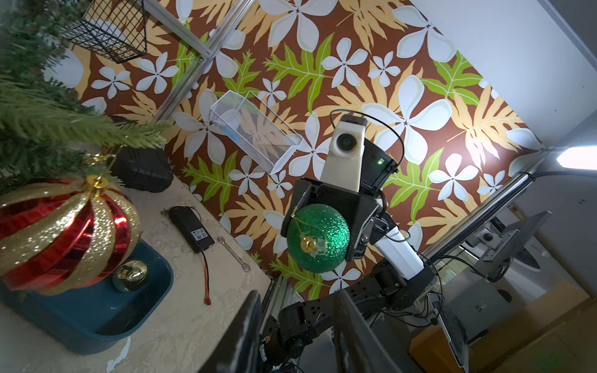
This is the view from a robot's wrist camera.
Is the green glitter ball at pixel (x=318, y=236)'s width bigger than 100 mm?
No.

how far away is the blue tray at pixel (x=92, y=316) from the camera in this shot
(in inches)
It's about 13.4 in away.

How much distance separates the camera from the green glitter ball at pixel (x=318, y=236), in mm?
I'd estimate 168 mm.

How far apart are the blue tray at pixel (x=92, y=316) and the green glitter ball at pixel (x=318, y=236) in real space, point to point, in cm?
Around 42.4 cm, point to point.

